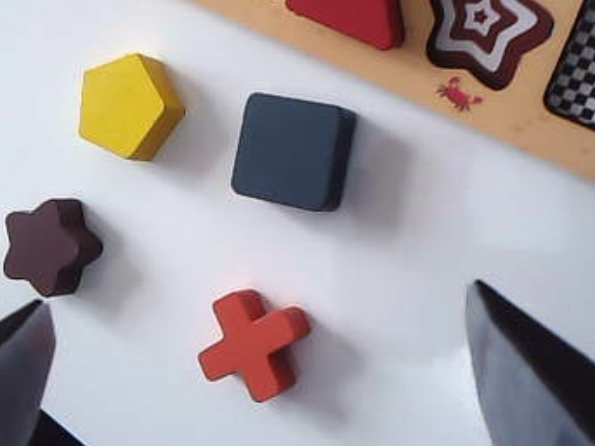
<question>Suppose the dark brown wavy block at x=52, y=247 and the cube at x=294, y=151 trade spots. Would the dark brown wavy block at x=52, y=247 then be the one farther left in the image?</question>
<answer>No</answer>
<question>From the camera's view, which of right or left makes the statement 'the yellow pentagon lies to the ___ of the cube at x=294, y=151' untrue?</question>
<answer>Right</answer>
<question>The arm must reach the orange cross, starting from the yellow pentagon; which direction across the image is that, left or right?</question>
<answer>Right</answer>
<question>A person stands across from the camera looking straight at it. To that person, is the dark brown wavy block at x=52, y=247 on the right or left side of the orange cross?</question>
<answer>Right</answer>
